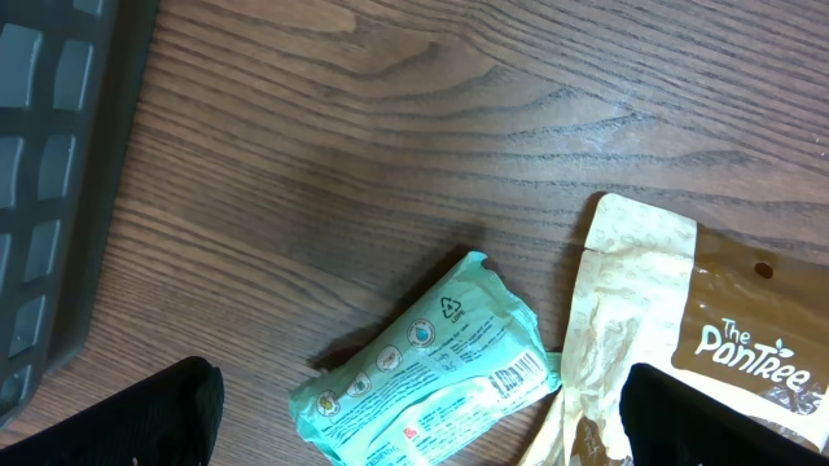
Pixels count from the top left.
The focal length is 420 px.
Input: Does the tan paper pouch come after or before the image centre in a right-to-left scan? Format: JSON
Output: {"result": "before"}
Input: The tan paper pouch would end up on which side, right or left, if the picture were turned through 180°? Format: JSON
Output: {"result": "left"}
